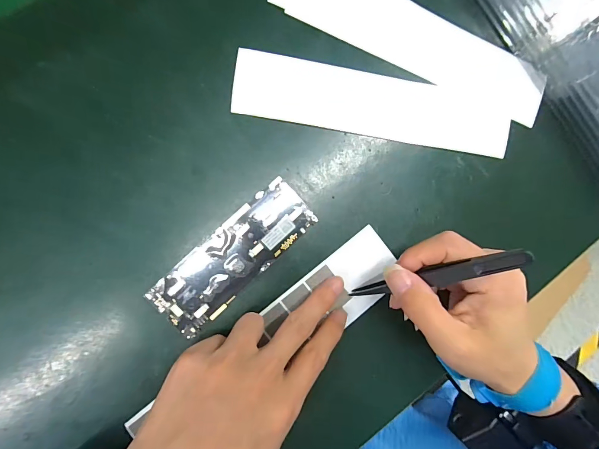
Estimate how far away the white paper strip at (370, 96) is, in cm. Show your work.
Opposite edges: (234, 79), (510, 127)
Physical span across the view ~ 21.7 cm
Span in pixels = sqrt((510 - 234)**2 + (127 - 79)**2) = 280 px
Focal length ~ 330 px
Depth = focal length * physical span / span in pixels = 330 * 21.7 / 280 = 25.6 cm
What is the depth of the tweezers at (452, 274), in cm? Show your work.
Opposite edges: (348, 294), (534, 258)
Physical span across the view ~ 11.8 cm
Span in pixels = sqrt((534 - 348)**2 + (294 - 258)**2) = 189 px
Depth = focal length * physical span / span in pixels = 330 * 11.8 / 189 = 20.6 cm
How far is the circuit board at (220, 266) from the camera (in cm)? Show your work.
Opposite edges: (167, 319), (301, 198)
Physical span across the view ~ 12.8 cm
Span in pixels = sqrt((301 - 167)**2 + (319 - 198)**2) = 181 px
Depth = focal length * physical span / span in pixels = 330 * 12.8 / 181 = 23.3 cm
